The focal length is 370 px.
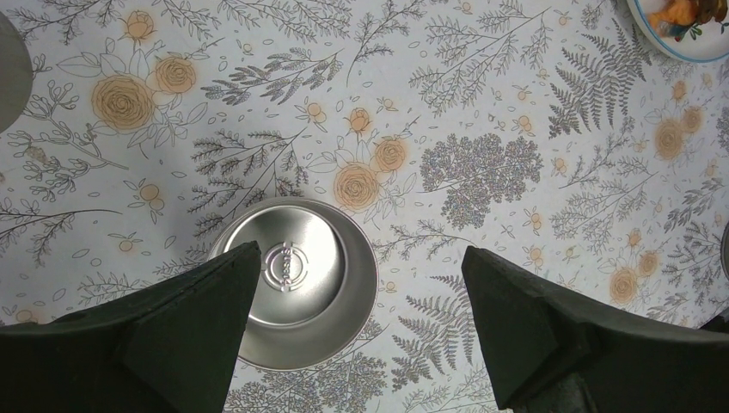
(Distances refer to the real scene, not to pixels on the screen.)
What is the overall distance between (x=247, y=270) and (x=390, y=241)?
0.651 feet

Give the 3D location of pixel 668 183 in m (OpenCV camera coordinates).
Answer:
(0.344, -0.031, 0.416)

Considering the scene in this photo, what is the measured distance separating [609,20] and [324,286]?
39.0 centimetres

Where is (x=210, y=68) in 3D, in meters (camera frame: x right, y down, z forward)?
(-0.117, -0.106, 0.275)

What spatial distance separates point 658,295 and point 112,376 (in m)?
0.531

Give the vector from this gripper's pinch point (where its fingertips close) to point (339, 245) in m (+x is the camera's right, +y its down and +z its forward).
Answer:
(-0.020, 0.010, 0.156)

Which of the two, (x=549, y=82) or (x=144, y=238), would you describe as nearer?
(x=144, y=238)

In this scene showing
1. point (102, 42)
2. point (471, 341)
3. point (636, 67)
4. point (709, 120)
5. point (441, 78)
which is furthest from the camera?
point (709, 120)

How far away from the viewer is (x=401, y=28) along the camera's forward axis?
31.5cm

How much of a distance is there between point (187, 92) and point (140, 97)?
3.2 centimetres

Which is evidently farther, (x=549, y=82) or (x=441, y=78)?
(x=549, y=82)

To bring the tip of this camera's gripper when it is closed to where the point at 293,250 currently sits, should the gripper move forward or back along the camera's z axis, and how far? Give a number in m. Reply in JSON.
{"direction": "forward", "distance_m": 0.148}

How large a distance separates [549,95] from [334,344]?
0.308m

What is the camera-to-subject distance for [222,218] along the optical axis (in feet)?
0.936

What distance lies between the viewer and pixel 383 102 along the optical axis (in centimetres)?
31.5

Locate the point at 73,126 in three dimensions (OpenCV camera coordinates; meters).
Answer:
(-0.203, -0.058, 0.254)

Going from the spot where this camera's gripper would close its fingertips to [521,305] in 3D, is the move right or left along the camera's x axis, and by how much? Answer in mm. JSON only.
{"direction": "right", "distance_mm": 43}

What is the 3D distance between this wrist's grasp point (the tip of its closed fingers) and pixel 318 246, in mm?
158

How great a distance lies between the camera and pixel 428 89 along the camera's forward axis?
12.83 inches

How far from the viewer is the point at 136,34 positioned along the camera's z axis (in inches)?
10.25

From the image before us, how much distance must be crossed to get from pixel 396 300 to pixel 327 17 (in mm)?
246

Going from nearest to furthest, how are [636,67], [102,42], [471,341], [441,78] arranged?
1. [102,42]
2. [441,78]
3. [471,341]
4. [636,67]

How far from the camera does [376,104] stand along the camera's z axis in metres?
0.314

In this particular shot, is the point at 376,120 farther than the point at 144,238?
Yes

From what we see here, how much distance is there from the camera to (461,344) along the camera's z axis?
354 mm

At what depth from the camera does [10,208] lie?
0.247m

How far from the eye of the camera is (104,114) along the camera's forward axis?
0.848 ft
